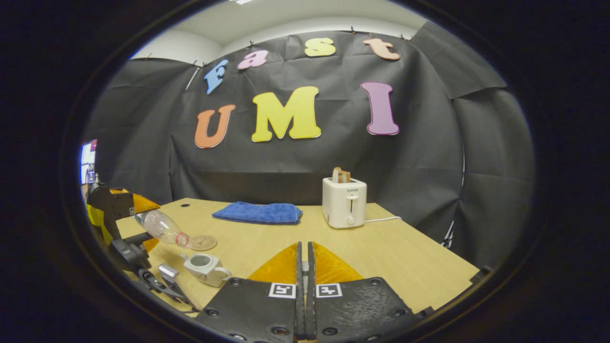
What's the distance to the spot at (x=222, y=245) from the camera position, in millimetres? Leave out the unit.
350
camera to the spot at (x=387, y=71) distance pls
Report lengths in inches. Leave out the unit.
21.6
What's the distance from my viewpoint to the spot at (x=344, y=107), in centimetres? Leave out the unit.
65.4
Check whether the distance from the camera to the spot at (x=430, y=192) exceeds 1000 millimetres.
no
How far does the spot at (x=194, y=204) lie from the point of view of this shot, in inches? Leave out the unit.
27.2
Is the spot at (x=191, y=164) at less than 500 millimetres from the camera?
no
